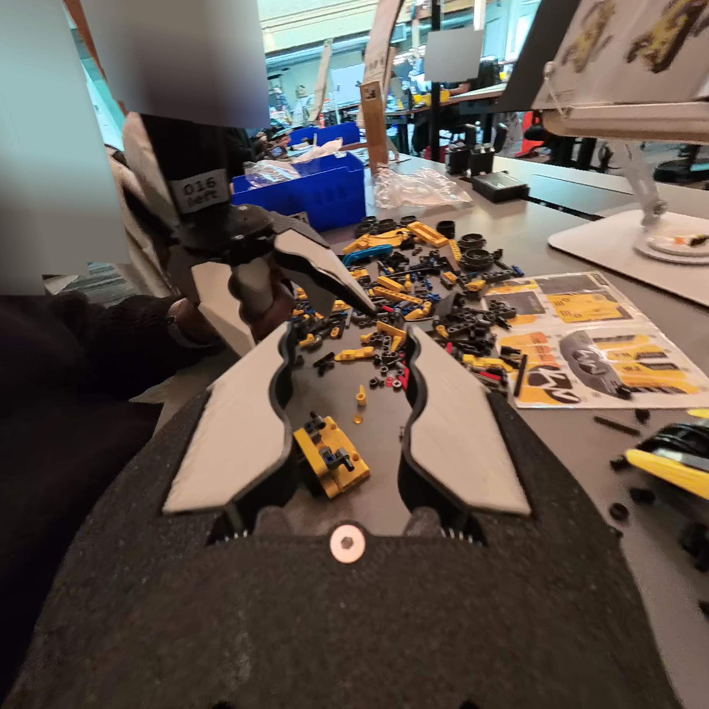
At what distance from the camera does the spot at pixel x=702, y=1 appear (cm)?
It's about 21.7 centimetres away.
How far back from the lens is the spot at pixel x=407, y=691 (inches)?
1.5 inches from the camera.
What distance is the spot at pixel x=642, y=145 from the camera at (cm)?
That's 283.6 centimetres.
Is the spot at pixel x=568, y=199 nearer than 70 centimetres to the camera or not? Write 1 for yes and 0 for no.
1
